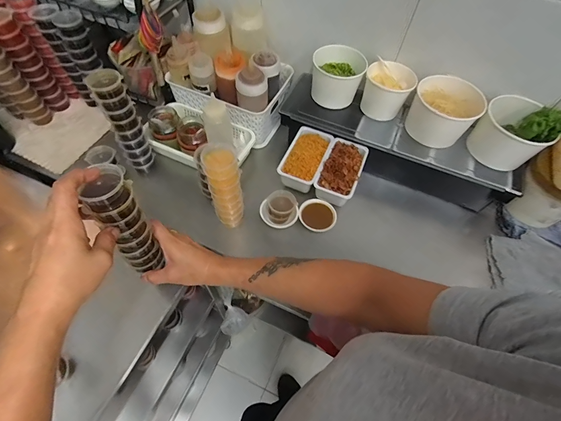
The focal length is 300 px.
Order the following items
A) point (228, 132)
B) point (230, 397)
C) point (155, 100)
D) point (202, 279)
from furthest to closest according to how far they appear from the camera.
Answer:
point (230, 397), point (155, 100), point (228, 132), point (202, 279)

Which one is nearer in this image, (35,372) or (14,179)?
(35,372)

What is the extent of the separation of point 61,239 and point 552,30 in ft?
2.740

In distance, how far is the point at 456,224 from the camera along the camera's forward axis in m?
0.621

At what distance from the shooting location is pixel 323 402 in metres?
0.255

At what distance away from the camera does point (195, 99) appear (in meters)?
0.663

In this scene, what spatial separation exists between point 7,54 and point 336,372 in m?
0.813

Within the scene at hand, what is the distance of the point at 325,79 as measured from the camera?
0.630 metres

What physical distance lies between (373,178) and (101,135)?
2.089 ft

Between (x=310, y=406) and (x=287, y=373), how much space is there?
1065 mm

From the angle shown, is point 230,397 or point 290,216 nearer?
point 290,216

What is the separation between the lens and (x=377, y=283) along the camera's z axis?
1.168 ft

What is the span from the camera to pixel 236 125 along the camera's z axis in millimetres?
662

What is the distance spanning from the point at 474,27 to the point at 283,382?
4.166 feet

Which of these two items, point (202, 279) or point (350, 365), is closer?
point (350, 365)

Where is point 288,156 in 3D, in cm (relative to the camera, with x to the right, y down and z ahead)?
(1.6, -10.7, 58.7)

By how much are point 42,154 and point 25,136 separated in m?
0.077

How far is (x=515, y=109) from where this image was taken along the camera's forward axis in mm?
587

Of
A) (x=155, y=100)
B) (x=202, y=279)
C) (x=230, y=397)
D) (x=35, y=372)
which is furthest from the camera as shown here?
(x=230, y=397)

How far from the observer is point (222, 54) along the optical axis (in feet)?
1.966

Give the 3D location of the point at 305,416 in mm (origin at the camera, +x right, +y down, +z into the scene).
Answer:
(22, 178, 257)

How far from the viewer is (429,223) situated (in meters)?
0.630

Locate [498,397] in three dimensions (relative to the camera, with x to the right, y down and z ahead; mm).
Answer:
(129, 111, 175)
